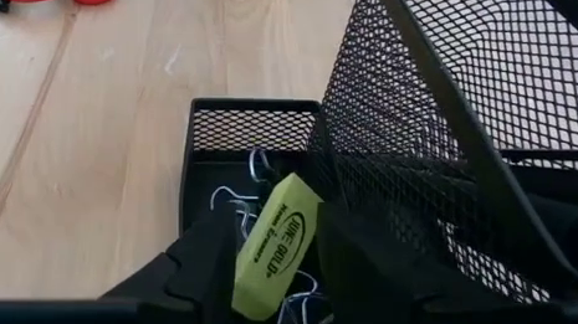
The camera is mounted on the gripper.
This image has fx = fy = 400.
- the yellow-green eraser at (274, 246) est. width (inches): 0.8
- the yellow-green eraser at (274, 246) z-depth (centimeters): 13.7
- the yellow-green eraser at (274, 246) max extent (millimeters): 50
